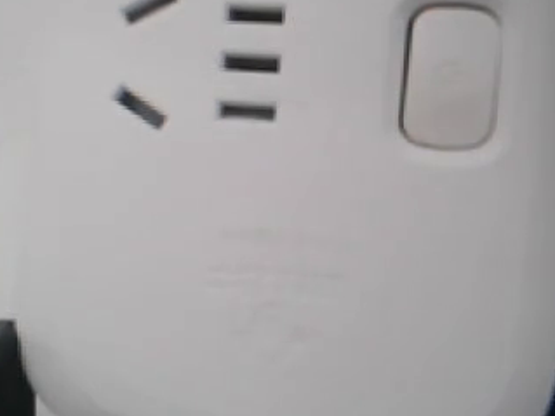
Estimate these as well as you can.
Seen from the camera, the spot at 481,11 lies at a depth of 10.4 cm.
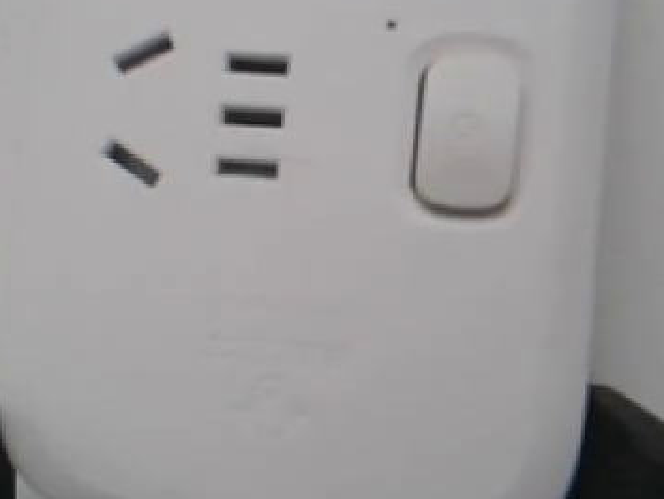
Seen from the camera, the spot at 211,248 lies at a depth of 10.4 cm.
